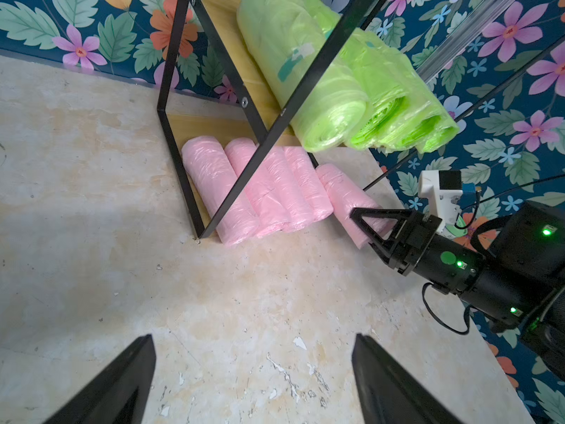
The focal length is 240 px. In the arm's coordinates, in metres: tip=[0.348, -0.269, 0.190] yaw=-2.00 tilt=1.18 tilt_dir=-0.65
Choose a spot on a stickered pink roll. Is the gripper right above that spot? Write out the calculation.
Stickered pink roll: at (287, 189)
Where the gripper would land: (170, 382)
Offset right in the image: about 0.099 m
Offset up in the image: about 0.210 m
Image right, in the arm's axes = (cos(yaw), sin(yaw)) = (cos(-2.00), sin(-2.00)) = (-0.416, -0.909)
Image up, in the arm's axes = (-sin(yaw), cos(yaw)) = (0.909, -0.416)
Move = offset right * image right + offset up * image up = 0.099 * (-0.416, -0.909) + 0.210 * (0.909, -0.416) = (0.150, -0.177) m
New position = tip + move = (0.348, -0.269) + (0.150, -0.177) = (0.498, -0.446) m
Distance to move = sqrt(0.150^2 + (-0.177)^2) = 0.232 m
Lined up (within 0.02 m)? 0.232 >= 0.02, so no
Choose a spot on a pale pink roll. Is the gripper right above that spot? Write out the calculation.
Pale pink roll: at (209, 170)
Where the gripper would land: (170, 382)
Offset right in the image: about -0.009 m, ignoring height (the point only appears right of the landing spot because of the viewpoint)
Offset up in the image: about 0.200 m
Image right, in the arm's axes = (cos(yaw), sin(yaw)) = (cos(-2.00), sin(-2.00)) = (-0.416, -0.909)
Image up, in the arm's axes = (-sin(yaw), cos(yaw)) = (0.909, -0.416)
Move = offset right * image right + offset up * image up = -0.009 * (-0.416, -0.909) + 0.200 * (0.909, -0.416) = (0.186, -0.075) m
New position = tip + move = (0.348, -0.269) + (0.186, -0.075) = (0.534, -0.344) m
Distance to move = sqrt(0.186^2 + (-0.075)^2) = 0.201 m
Lined up (within 0.02 m)? 0.201 >= 0.02, so no
